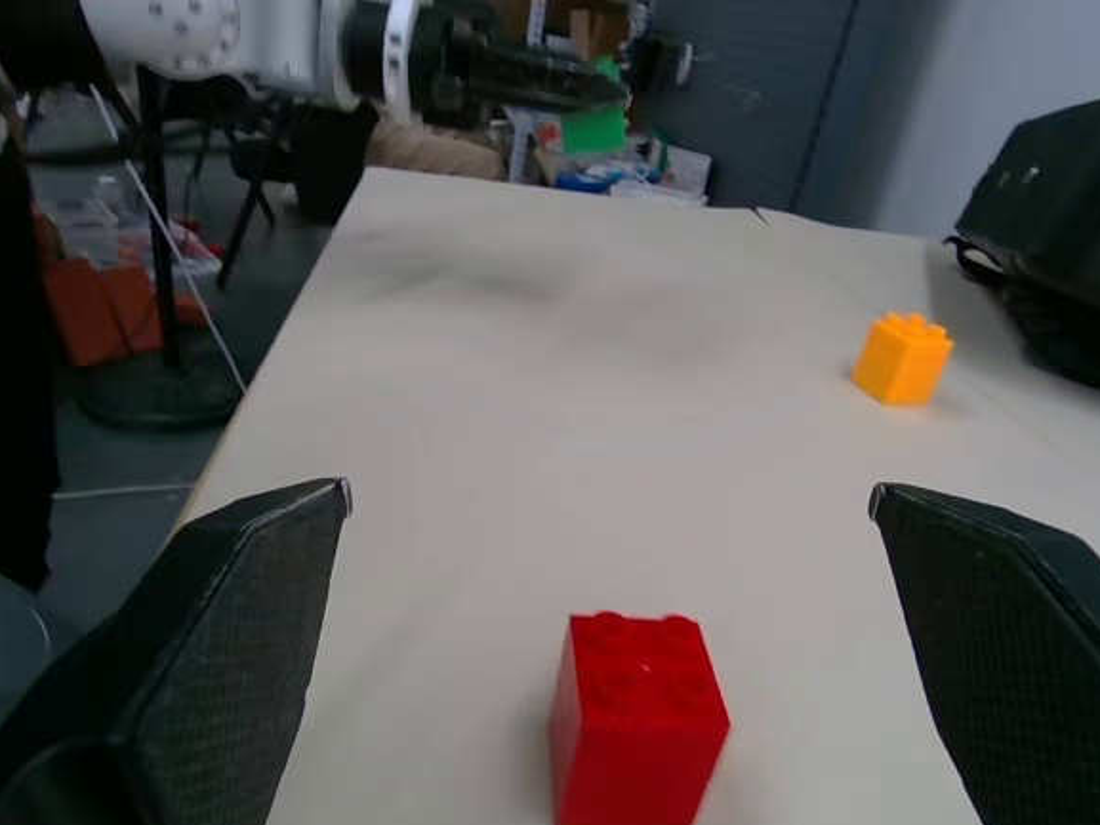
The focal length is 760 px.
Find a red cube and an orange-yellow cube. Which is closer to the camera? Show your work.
Red cube: at (637, 713), depth ~ 15.6 cm
Orange-yellow cube: at (904, 357), depth ~ 40.1 cm
Comparison: 15.6 < 40.1
Closer: red cube
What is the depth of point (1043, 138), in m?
0.550
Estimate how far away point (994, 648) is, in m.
0.075
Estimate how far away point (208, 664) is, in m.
0.064
